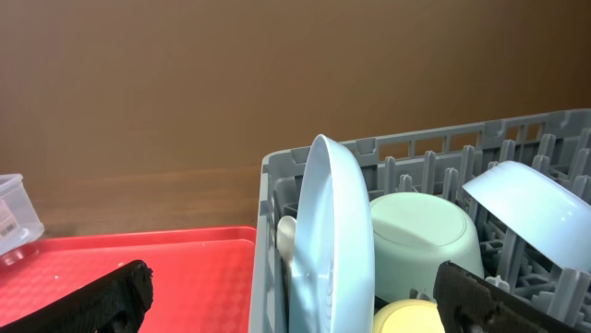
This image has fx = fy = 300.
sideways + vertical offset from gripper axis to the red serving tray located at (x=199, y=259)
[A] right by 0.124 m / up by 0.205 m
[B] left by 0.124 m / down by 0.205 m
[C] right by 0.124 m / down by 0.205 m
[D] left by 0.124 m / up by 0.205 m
[B] left by 0.124 m / down by 0.205 m
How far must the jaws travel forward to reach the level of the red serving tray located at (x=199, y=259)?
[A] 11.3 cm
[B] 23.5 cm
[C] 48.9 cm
[B] 23.5 cm
